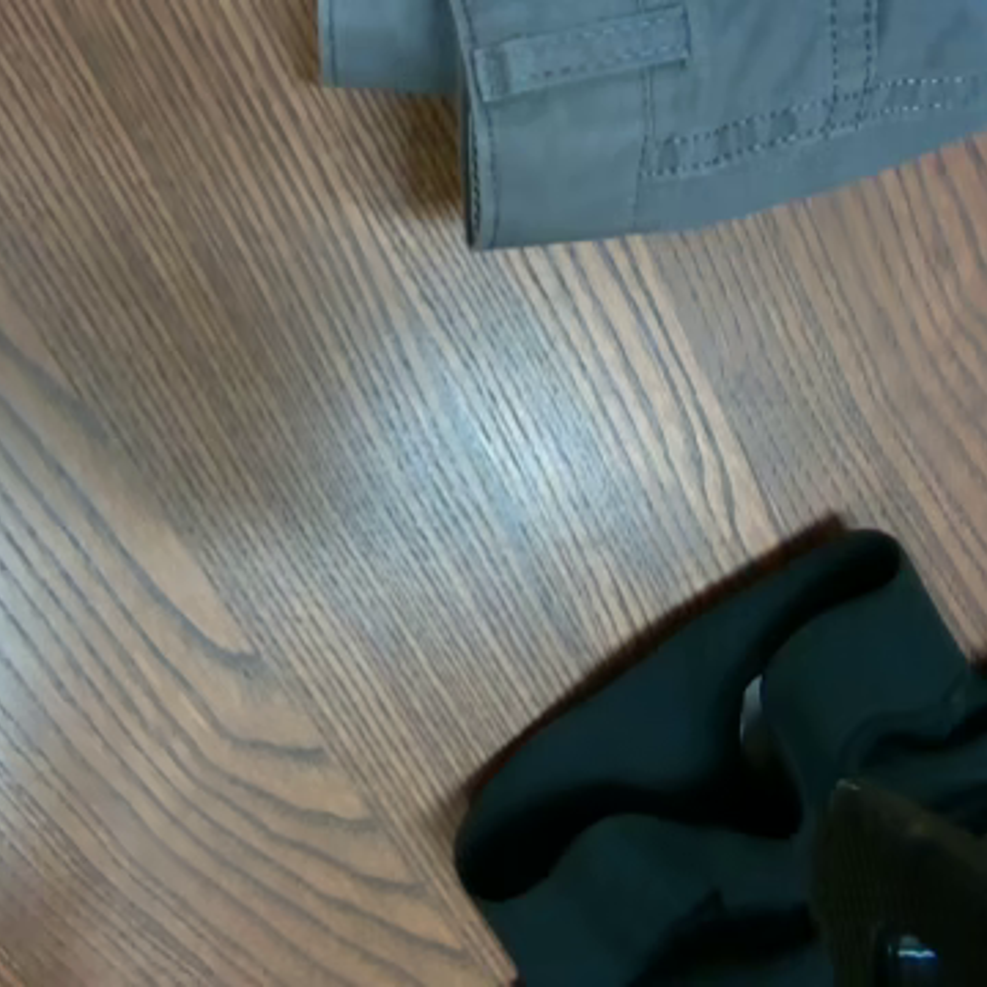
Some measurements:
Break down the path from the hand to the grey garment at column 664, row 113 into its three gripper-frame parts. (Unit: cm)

5.7 to the right, 6.2 up, 13.6 forward

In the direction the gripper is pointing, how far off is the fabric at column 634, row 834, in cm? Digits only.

13.5

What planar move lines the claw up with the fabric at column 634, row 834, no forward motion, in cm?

7.5 to the right, 14.8 down

